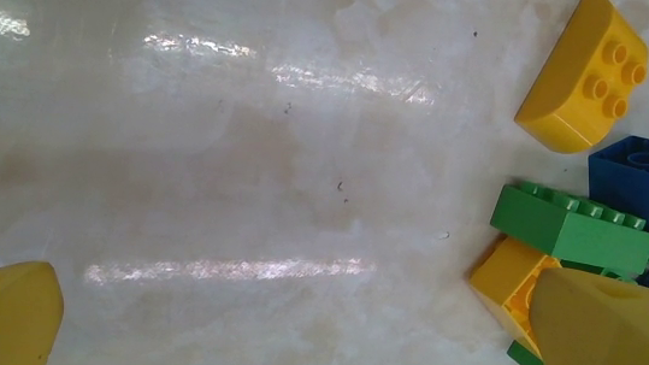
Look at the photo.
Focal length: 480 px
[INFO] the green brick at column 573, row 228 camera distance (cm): 18.2
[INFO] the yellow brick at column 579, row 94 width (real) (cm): 3.5
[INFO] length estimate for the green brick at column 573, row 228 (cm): 7.0
